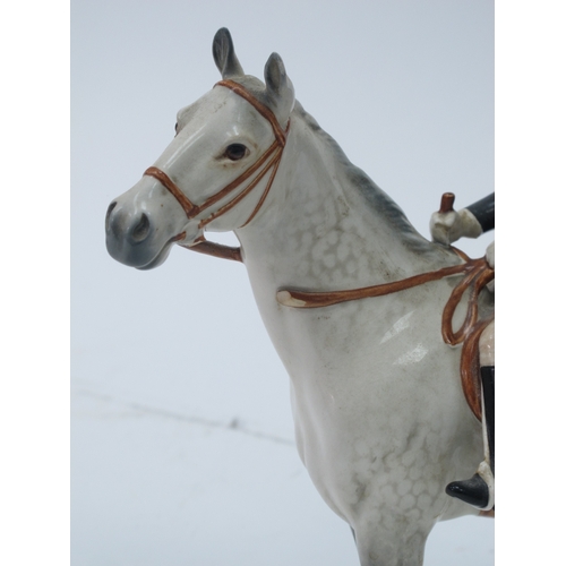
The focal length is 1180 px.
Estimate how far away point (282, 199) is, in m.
0.321
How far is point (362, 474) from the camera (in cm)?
33.2
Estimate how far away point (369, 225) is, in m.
0.334
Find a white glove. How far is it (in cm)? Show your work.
Pixel: (454, 226)
Endpoints: (430, 228), (480, 224)
Apparent size = sqrt((480 - 430)**2 + (228 - 224)**2) = 50 px
Physical size ~ 1.5 cm
Distance = focal length * physical size / apparent size = 1180 * 1.5 / 50 = 35.4 cm
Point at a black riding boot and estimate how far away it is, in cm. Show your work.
Pixel: (477, 481)
Endpoints: (471, 504), (494, 366)
Apparent size = sqrt((494 - 471)**2 + (504 - 366)**2) = 140 px
Physical size ~ 3.7 cm
Distance = focal length * physical size / apparent size = 1180 * 3.7 / 140 = 31.2 cm
